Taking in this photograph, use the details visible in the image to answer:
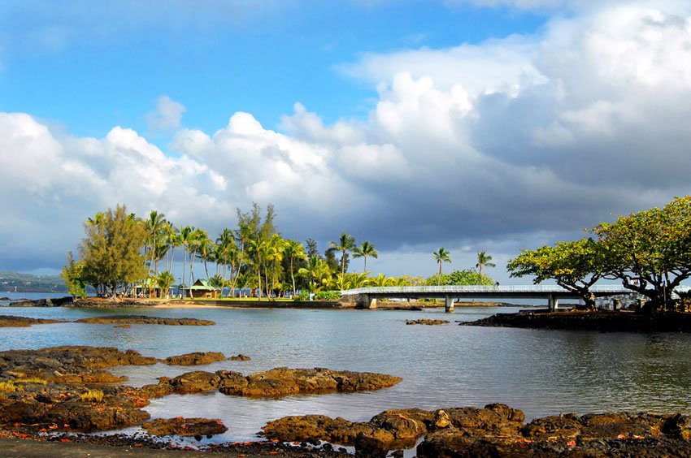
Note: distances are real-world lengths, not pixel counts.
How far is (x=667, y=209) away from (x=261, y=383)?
5126 cm

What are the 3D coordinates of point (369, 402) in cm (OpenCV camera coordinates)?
(89, 641, 2186)

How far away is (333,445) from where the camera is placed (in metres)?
15.4

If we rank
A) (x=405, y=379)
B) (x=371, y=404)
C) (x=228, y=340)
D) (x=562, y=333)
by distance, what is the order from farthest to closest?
(x=562, y=333)
(x=228, y=340)
(x=405, y=379)
(x=371, y=404)

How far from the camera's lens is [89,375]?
84.4 ft

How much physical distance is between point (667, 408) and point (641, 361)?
1637cm

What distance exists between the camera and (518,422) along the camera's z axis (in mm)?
17500

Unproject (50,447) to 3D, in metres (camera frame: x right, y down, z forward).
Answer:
(-6.35, 4.72, 12.76)

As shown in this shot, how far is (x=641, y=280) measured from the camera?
6250 cm

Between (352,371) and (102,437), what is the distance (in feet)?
54.4

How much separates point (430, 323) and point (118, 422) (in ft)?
209

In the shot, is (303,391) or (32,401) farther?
(303,391)

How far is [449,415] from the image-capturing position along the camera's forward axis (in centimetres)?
1731

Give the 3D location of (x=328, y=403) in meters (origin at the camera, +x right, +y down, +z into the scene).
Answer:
(-0.64, 6.39, 21.69)

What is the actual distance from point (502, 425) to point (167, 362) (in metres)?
21.0

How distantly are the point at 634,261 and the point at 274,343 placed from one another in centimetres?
3782

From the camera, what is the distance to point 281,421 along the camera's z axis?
55.6 ft

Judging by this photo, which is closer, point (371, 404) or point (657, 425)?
point (657, 425)

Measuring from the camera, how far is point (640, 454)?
1211 cm

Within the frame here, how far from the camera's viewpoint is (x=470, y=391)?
24.9 m

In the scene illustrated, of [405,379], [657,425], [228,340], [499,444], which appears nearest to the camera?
[499,444]

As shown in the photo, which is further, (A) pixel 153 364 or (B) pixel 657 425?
(A) pixel 153 364

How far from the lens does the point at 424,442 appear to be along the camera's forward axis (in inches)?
547
